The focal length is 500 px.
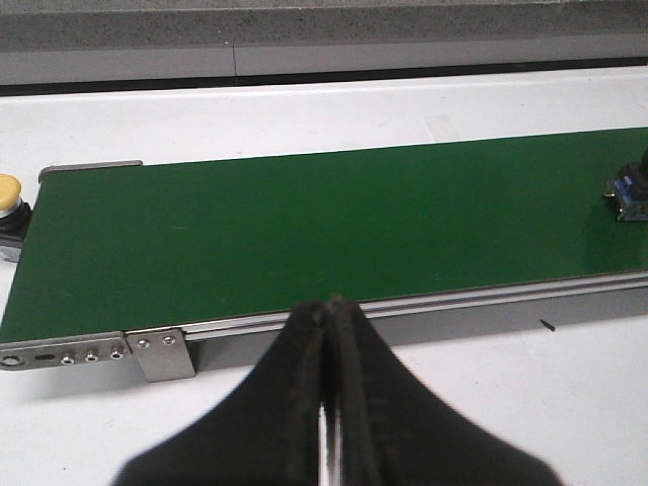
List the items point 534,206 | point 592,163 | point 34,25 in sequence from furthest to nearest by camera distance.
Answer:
point 34,25
point 592,163
point 534,206

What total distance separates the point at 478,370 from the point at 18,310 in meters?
0.321

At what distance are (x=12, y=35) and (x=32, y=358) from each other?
0.370m

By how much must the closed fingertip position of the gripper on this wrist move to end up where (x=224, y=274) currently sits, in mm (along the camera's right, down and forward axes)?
(-68, 3, 226)

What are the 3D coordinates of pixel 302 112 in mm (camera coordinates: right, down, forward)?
(-26, -125, 571)

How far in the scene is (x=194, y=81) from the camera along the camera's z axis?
23.32 inches

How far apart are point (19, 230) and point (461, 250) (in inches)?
13.31

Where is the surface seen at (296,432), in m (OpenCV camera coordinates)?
(-0.003, 0.025, 0.061)

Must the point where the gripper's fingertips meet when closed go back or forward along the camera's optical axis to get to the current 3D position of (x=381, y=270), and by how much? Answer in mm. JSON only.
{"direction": "forward", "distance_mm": 233}

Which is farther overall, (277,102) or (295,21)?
(277,102)

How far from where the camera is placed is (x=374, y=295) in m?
0.336

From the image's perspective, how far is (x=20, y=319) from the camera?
313mm

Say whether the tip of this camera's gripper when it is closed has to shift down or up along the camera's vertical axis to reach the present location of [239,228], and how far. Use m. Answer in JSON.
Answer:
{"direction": "up", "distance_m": 0.029}

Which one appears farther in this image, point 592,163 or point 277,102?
point 277,102

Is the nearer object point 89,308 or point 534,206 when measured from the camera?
point 89,308

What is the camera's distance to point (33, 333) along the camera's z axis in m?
0.307

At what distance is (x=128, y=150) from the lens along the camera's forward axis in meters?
0.515

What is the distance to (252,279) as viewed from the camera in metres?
0.340

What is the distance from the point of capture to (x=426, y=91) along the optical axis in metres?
0.609

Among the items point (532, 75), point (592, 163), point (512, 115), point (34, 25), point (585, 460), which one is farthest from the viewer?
point (532, 75)

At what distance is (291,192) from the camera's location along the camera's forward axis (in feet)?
1.295

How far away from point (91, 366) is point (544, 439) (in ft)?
1.073

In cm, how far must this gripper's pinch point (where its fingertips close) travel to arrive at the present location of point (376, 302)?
22.1

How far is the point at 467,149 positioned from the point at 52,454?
387mm

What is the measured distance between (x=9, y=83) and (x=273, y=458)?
637mm

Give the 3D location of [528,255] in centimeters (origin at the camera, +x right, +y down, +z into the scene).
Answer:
(14.7, 2.4, 36.4)

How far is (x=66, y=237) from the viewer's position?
357 mm
